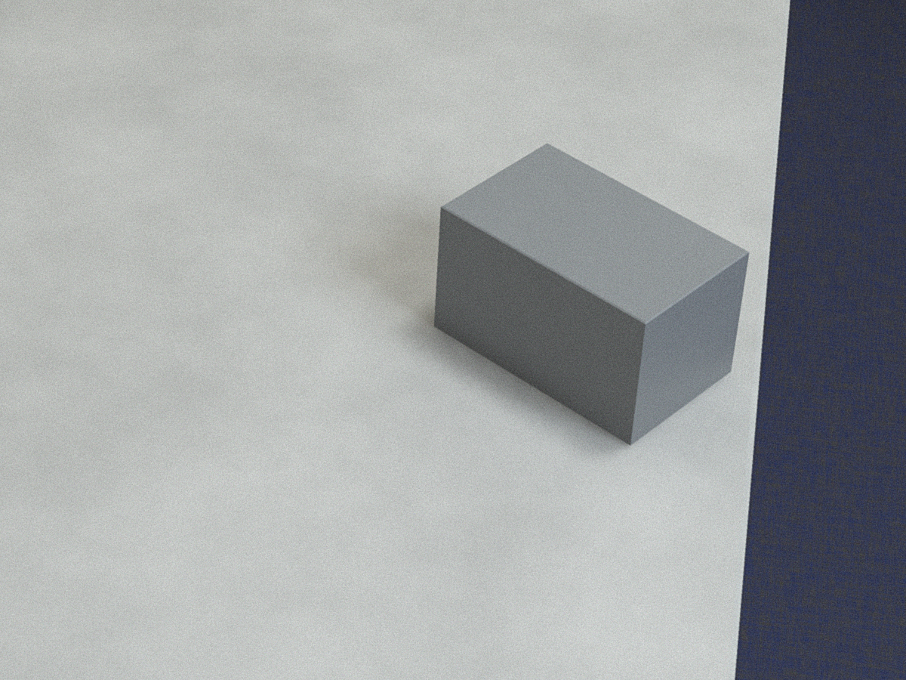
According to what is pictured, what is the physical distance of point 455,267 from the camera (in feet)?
2.635

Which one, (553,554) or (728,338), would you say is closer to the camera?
(553,554)

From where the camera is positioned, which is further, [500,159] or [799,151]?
[799,151]

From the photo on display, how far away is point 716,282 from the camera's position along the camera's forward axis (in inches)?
30.54

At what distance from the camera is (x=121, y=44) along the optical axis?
0.952 meters

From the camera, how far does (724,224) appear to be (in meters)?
0.880

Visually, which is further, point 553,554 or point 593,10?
point 593,10

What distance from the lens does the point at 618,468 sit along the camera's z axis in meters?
0.775

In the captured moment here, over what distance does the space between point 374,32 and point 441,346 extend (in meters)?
0.195

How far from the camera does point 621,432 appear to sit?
783 mm

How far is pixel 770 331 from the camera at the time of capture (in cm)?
212.4

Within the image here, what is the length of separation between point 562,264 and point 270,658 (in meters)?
0.159

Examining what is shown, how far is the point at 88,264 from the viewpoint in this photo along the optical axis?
0.843 m

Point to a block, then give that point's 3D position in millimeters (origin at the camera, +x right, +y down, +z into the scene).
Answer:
(589, 291), at (42, -15, 764)

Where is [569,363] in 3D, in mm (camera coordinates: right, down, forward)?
(37, 7, 785)

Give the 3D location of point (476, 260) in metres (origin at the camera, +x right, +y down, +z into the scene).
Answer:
(0.007, -0.026, 0.794)

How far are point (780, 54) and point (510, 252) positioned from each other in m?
0.235

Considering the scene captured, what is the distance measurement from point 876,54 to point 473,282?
1.756 meters
